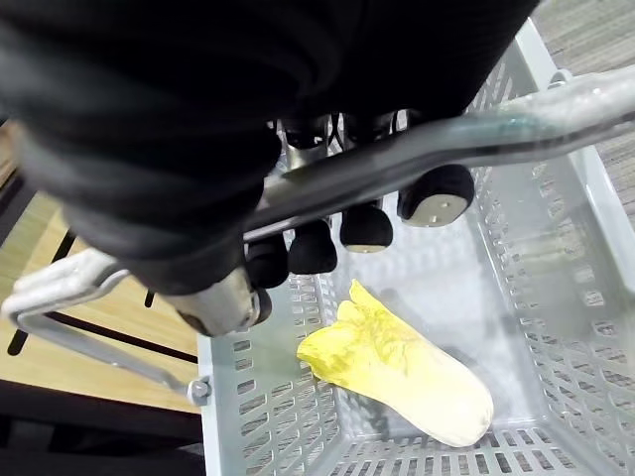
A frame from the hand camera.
Checking the Chinese cabbage at (397, 372) against the basket handle at (476, 140), the one with less depth is the basket handle.
Taking depth into account, the basket handle at (476, 140) and the Chinese cabbage at (397, 372) are 25 cm apart.
Looking through the camera, the spot at (481, 205) is about 31 cm away.
The camera's distance to the spot at (513, 307) comes out to 30 cm.
Of the spot at (576, 335) and the spot at (578, 147), the camera is closer to the spot at (578, 147).
The distance between the lens and the spot at (514, 421) is 27 cm.
The picture puts the spot at (577, 421) at a depth of 21 cm.
distance from the spot at (577, 421) to the spot at (513, 307) is roughly 11 cm
